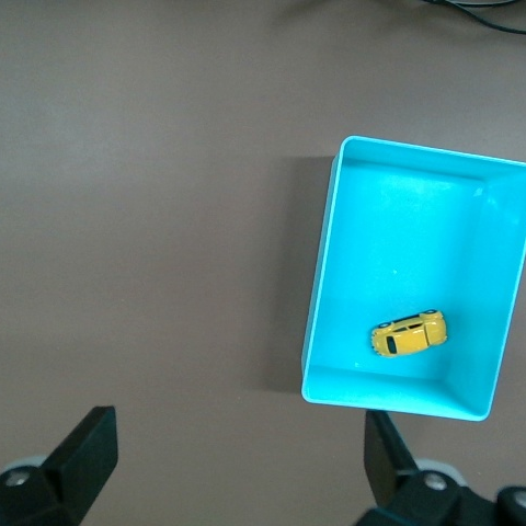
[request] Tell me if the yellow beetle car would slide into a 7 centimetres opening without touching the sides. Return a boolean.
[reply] True
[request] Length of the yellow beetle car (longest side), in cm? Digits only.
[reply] 10.2
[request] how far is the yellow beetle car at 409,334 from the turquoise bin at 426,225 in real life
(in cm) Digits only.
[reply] 15.6
